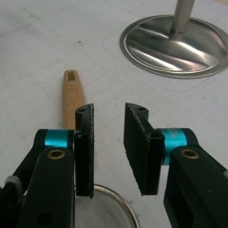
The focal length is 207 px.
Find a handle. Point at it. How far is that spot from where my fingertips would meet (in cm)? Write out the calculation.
Where the fingertips would meet: pixel (104, 125), depth ≈ 11.2 cm
Handle: pixel (71, 95), depth ≈ 21.0 cm
Ahead = object depth - fingertip depth = 21.0 - 11.2 = 9.8 cm
Right of the fingertips ≈ -2.5 cm
Down from the fingertips ≈ -2.5 cm
Distance = √(ahead² + right² + down²) = √(9.8² + (-2.5)² + (-2.5)²) = 10.4 cm
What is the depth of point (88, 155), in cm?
7.6
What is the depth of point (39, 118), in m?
0.22
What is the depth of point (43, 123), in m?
0.21
